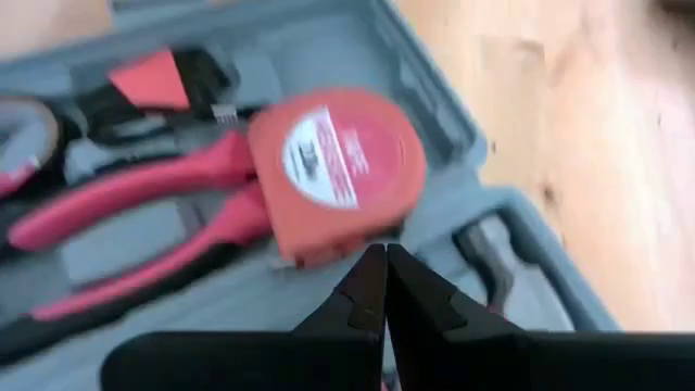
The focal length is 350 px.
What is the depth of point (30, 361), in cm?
10.8
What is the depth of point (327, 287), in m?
0.121
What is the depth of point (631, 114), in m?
0.202
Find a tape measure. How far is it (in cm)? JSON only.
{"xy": [337, 147], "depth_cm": 11.2}
